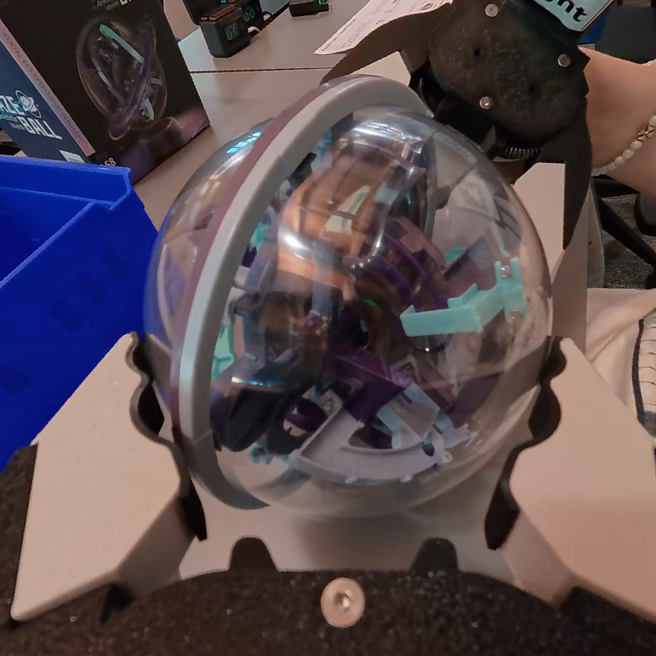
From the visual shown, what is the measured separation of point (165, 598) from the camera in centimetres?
4.8

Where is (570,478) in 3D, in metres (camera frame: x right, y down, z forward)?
(0.049, 0.031, 0.067)

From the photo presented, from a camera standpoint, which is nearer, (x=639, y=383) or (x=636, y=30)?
(x=639, y=383)

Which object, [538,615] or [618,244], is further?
[618,244]

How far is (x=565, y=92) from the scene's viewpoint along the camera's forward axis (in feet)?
0.561

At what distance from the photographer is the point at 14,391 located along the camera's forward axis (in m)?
0.215

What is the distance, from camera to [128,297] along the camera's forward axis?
27.3cm

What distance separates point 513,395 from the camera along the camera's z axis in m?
0.107

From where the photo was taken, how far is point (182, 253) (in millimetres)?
103

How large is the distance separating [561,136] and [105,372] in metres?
0.214

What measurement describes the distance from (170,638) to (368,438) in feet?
0.215

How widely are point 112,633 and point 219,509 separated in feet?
0.571

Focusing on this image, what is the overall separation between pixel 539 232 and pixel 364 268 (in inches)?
4.80

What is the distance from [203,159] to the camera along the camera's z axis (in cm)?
47.1

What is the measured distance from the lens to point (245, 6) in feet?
2.393

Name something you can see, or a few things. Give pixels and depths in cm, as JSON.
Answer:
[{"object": "maze ball", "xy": [348, 294], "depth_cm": 9.4}]

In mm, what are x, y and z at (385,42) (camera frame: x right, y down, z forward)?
(27, -130, 177)

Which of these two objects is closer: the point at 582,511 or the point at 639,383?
the point at 582,511
